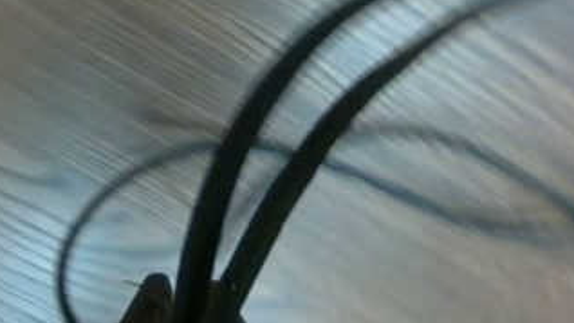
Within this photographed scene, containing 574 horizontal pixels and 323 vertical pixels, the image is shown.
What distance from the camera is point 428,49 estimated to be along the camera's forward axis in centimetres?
27.1

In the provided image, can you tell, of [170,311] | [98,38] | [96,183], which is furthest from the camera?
[96,183]

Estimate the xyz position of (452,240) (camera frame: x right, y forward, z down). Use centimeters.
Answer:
(7.7, 30.1, 3.7)

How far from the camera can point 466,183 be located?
292 mm

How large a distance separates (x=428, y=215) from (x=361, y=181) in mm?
36

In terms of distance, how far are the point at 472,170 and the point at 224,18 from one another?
13.5 cm

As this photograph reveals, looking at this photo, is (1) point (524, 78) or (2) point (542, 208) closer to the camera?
(1) point (524, 78)

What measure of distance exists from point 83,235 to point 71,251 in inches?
0.46

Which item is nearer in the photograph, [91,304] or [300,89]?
[300,89]

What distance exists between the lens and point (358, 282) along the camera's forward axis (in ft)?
1.003

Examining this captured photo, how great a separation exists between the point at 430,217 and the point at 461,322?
0.059 metres

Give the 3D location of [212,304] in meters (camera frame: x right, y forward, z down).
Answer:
(-0.011, 0.084, 0.020)

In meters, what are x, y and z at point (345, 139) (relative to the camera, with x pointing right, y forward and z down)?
(0.026, 0.281, -0.011)

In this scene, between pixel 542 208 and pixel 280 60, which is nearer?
pixel 280 60

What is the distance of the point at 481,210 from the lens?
29.7 cm

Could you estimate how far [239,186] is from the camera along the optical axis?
28.5cm

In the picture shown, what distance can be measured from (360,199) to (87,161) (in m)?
0.132

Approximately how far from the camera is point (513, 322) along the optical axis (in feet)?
1.040

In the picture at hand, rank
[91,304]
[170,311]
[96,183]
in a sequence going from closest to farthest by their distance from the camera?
[170,311], [96,183], [91,304]

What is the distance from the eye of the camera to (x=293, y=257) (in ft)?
0.981

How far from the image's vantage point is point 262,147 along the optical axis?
0.280m

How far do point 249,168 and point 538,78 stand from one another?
0.135 m

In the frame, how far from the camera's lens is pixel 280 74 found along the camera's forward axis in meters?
0.270
